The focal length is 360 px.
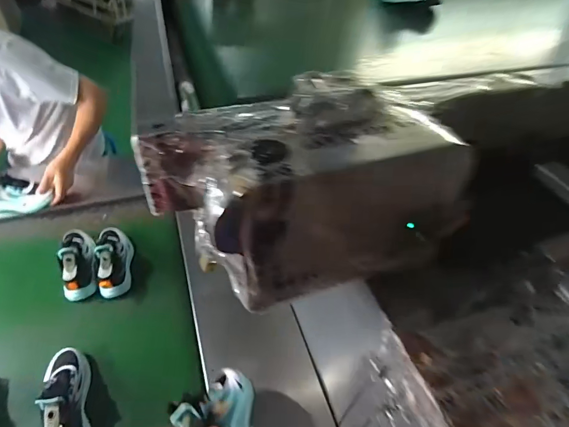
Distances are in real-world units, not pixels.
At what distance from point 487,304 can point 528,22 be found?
1196 millimetres

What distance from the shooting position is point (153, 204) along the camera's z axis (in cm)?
37.1

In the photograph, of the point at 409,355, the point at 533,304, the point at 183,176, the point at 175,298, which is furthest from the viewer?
the point at 175,298

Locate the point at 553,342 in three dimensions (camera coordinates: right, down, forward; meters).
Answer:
(0.339, 0.163, 0.449)

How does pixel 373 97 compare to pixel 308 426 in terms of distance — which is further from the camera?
pixel 308 426

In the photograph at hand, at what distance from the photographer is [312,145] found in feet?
1.077

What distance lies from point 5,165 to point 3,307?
0.663 metres

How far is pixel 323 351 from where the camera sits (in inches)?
30.26

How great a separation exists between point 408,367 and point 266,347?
63.8 centimetres

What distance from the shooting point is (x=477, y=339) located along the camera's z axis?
438 millimetres

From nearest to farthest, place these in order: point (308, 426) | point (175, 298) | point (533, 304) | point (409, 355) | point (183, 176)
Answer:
point (183, 176) → point (409, 355) → point (533, 304) → point (308, 426) → point (175, 298)

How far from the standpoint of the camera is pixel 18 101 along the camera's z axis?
107.7 cm

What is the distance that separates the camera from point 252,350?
3.339 feet

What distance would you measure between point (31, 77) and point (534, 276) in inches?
51.86

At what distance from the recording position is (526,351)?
17.59 inches

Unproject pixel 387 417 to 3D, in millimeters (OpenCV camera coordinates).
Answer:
(147, 292, 507)

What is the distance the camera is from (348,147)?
32.7 centimetres

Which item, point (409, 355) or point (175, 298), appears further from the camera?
point (175, 298)

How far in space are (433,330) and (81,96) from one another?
116.4 centimetres

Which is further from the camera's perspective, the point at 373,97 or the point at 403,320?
the point at 403,320

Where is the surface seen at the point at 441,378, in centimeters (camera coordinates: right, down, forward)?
(18.0, 19.0, 40.9)

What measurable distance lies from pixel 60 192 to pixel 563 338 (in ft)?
4.041

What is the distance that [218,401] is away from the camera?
1.928 ft
